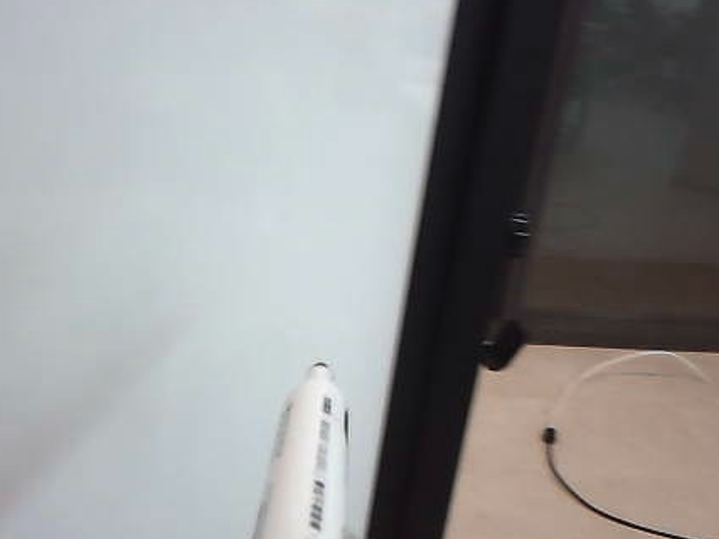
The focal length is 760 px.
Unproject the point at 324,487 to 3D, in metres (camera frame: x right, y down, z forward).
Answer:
(-0.005, 0.034, 0.118)

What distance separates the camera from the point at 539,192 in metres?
2.051

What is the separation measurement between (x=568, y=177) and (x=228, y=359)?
1841mm

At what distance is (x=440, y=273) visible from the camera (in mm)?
318

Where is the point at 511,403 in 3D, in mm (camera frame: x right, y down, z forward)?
(383, 339, 1936)

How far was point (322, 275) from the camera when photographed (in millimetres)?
320

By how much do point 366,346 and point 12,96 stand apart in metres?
0.171

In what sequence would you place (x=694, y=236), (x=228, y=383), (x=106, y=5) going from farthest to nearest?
(x=694, y=236), (x=228, y=383), (x=106, y=5)

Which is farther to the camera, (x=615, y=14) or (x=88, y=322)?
(x=615, y=14)

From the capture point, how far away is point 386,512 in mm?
369

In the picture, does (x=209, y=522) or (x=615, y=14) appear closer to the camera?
(x=209, y=522)

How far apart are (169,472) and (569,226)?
189.3 cm

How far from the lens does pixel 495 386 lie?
2008 millimetres

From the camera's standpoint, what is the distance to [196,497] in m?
0.355

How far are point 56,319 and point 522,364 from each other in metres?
1.938

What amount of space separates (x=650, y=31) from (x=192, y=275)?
6.158 ft

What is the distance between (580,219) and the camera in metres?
2.105

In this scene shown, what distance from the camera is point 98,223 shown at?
0.982 ft

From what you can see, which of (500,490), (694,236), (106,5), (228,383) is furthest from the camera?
(694,236)

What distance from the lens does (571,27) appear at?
188.0cm

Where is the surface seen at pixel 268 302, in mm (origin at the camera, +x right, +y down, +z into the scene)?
(-38, 14, 322)

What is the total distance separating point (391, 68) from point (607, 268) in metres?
2.019

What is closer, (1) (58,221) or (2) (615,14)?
(1) (58,221)
